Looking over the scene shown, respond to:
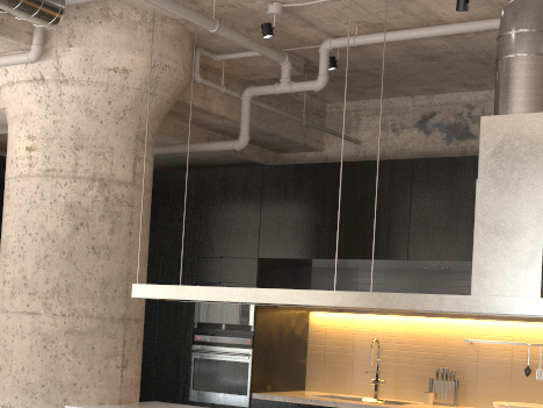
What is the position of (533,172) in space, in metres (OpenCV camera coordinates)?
(1.39, -0.16, 5.63)

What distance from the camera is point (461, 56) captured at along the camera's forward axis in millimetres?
8453

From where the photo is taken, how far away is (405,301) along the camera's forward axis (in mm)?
5817

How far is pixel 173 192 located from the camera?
32.6ft

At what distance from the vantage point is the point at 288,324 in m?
9.80

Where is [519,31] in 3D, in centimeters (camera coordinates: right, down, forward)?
(134, -93, 580)

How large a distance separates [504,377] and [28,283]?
4364mm

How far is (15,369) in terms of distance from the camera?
6948 mm

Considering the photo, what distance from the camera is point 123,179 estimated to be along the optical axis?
23.6 feet

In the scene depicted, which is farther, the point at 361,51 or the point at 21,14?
the point at 361,51

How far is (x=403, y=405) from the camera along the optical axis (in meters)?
8.90

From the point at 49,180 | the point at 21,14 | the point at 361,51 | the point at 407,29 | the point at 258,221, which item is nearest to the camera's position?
the point at 21,14

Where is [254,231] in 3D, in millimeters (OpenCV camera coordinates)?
(-156, 256, 9401)

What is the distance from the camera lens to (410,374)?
9.53 metres

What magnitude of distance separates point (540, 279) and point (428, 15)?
2585mm

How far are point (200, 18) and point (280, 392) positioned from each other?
4.03 meters

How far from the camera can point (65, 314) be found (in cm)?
692

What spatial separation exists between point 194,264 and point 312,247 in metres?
1.28

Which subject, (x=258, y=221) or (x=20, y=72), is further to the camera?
(x=258, y=221)

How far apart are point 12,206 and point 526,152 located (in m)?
3.55

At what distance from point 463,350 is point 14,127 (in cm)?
449

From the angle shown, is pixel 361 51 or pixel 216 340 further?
pixel 216 340

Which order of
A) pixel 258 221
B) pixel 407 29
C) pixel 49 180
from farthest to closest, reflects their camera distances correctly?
pixel 258 221 > pixel 407 29 > pixel 49 180
